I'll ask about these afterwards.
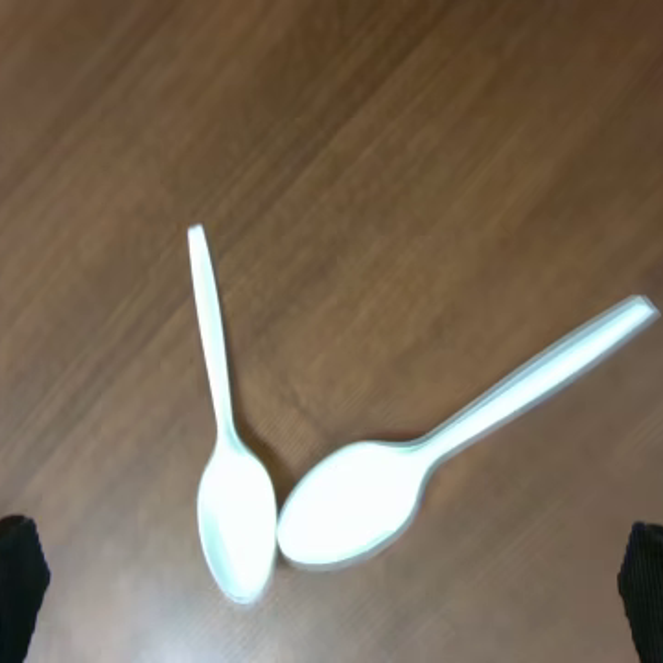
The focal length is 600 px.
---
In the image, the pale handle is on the right.
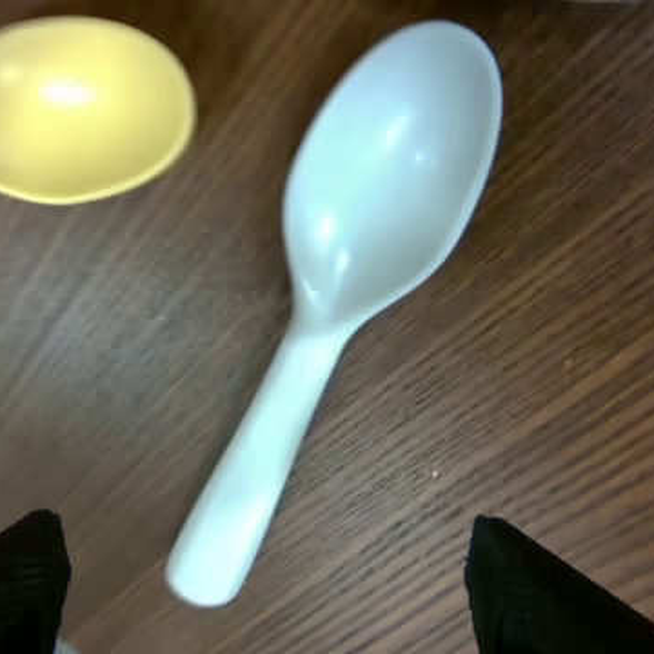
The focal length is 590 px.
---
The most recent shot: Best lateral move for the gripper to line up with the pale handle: left.
